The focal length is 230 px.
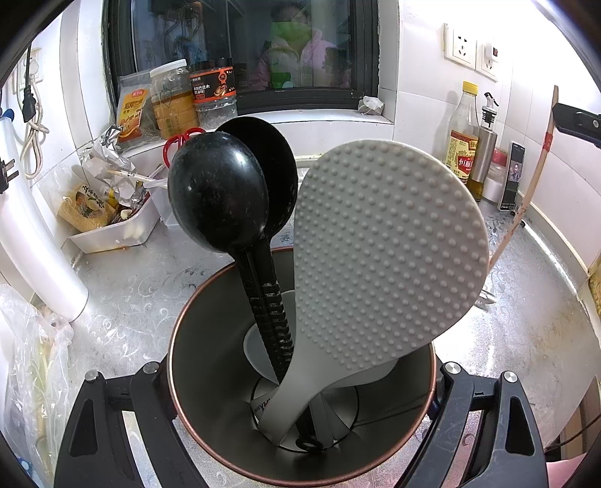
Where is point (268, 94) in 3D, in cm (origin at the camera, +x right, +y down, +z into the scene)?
(-6.5, -34.0, 39.1)

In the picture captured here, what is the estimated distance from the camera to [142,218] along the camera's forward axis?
300mm

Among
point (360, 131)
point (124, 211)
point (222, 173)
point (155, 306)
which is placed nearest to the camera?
point (222, 173)

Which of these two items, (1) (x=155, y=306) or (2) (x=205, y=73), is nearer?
(1) (x=155, y=306)

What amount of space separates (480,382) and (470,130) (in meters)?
0.445

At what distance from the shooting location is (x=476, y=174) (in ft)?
1.193

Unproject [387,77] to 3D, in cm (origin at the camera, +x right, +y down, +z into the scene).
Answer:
(17.1, -35.1, 32.4)

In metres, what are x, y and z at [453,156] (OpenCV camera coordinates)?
(0.294, -0.194, 0.340)

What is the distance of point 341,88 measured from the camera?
399 mm

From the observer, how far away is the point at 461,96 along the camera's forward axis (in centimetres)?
27.3

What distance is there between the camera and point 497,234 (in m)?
0.312

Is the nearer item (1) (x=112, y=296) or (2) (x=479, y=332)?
(2) (x=479, y=332)

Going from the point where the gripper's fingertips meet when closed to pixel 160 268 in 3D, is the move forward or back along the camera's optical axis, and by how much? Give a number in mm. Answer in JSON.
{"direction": "forward", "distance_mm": 148}

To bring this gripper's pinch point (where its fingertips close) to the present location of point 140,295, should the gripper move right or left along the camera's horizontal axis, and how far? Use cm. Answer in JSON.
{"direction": "left", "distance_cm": 20.7}

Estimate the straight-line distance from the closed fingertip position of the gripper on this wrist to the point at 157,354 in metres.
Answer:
0.173

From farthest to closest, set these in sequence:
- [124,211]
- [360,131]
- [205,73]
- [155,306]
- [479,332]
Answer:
[360,131]
[124,211]
[205,73]
[155,306]
[479,332]

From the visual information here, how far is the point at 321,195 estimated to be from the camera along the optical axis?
2.54 inches

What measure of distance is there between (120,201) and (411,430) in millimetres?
463

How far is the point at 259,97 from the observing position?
39.1 cm

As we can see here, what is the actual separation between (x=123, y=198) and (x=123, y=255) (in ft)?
0.330

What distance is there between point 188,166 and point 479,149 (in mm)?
523

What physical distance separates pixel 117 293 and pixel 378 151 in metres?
0.347

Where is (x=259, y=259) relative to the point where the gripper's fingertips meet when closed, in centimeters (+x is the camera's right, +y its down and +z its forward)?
(-1.4, -3.4, -5.1)

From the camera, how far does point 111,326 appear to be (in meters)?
0.210

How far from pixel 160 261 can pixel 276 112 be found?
34.9 centimetres

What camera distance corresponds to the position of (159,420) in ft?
0.148
